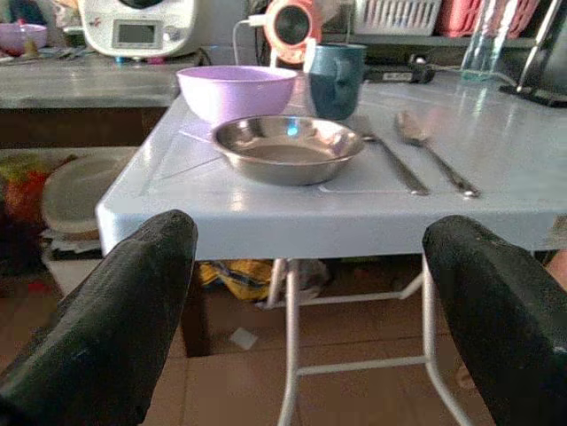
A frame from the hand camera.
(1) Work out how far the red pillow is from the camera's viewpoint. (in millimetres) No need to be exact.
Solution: This image doesn't seem to have a red pillow in it.
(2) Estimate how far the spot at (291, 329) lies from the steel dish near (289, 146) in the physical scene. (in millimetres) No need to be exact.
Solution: Around 525 mm, point to point.
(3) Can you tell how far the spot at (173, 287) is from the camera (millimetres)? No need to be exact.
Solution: It's roughly 82 mm from the lens.
